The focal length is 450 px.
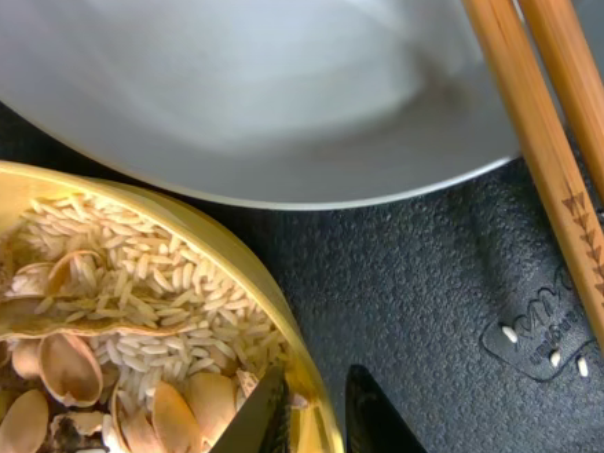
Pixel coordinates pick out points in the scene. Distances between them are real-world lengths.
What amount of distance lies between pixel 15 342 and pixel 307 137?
0.289 feet

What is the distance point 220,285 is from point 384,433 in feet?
0.198

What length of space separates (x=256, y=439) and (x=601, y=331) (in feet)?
0.234

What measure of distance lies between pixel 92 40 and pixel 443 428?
0.141 metres

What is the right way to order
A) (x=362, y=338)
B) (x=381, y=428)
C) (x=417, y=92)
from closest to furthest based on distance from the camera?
(x=381, y=428) < (x=417, y=92) < (x=362, y=338)

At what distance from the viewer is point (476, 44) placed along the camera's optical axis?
0.332ft

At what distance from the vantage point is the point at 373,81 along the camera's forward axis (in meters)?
0.106

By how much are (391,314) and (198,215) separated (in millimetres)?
59

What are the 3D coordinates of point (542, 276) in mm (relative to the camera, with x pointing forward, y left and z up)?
(119, -66, -14)

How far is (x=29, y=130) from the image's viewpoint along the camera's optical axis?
0.118 metres

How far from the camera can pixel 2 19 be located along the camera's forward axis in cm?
9.5

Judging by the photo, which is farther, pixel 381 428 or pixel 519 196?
pixel 519 196

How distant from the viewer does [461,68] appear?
103 millimetres

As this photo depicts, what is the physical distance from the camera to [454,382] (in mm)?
129

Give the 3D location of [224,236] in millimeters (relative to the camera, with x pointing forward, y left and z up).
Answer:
(112, 19, -2)

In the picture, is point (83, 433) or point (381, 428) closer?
point (381, 428)

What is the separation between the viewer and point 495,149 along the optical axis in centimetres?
9.3

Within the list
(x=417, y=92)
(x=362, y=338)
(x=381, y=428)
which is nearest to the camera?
(x=381, y=428)

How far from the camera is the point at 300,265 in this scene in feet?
0.403

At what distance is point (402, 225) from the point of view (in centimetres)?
11.8

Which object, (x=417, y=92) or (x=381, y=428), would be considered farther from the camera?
(x=417, y=92)

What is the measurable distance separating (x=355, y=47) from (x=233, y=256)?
56mm

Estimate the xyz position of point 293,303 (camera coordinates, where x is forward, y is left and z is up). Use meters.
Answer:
(0.126, 0.002, -0.022)
